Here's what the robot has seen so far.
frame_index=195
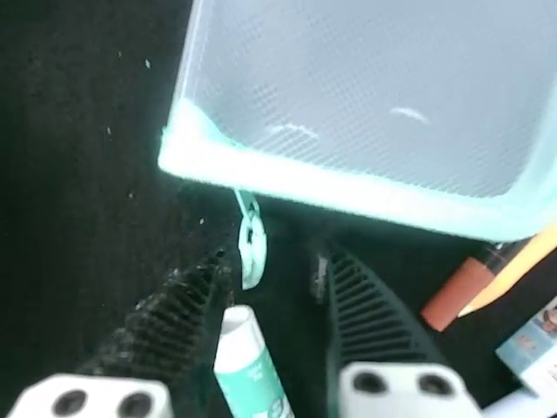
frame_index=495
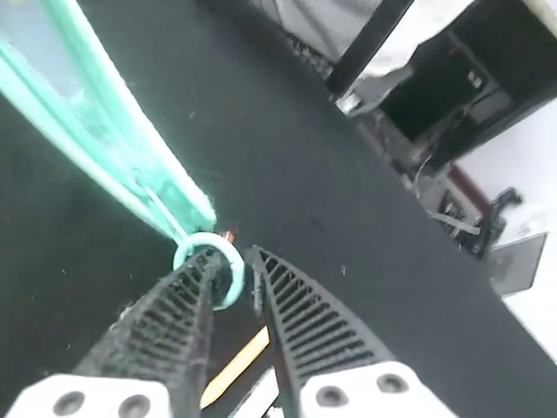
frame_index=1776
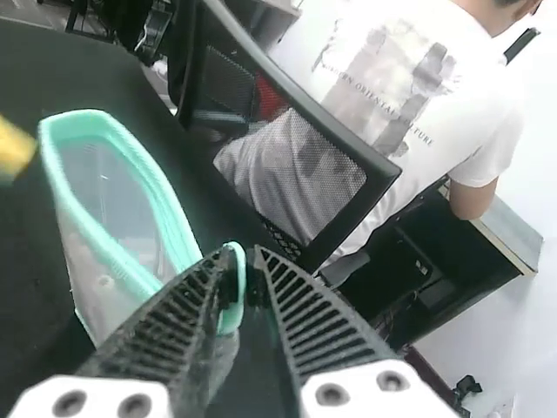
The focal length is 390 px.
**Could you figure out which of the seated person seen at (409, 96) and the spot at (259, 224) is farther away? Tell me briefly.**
That's the seated person seen at (409, 96).

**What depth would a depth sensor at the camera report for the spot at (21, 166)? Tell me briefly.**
The camera is 40.8 cm from the spot at (21, 166).

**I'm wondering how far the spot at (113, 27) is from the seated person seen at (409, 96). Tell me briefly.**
Around 171.8 cm, point to point.

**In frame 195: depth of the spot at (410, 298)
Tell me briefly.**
About 14.2 cm from the camera.

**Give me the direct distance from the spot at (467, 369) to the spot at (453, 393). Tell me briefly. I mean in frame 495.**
3.3 cm

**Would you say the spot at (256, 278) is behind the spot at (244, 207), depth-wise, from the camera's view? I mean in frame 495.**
no

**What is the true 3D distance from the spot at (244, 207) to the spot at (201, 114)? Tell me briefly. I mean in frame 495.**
Around 11.0 cm.

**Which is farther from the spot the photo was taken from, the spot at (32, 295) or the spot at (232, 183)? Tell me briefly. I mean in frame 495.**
The more distant is the spot at (232, 183).

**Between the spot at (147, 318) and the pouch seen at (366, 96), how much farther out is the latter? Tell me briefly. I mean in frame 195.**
It's 3.4 cm deeper.

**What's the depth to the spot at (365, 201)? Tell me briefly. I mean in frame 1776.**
It's 55.5 cm away.

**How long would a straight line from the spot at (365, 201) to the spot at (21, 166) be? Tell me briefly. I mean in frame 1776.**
approx 41.6 cm

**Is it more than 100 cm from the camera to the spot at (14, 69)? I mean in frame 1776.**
no

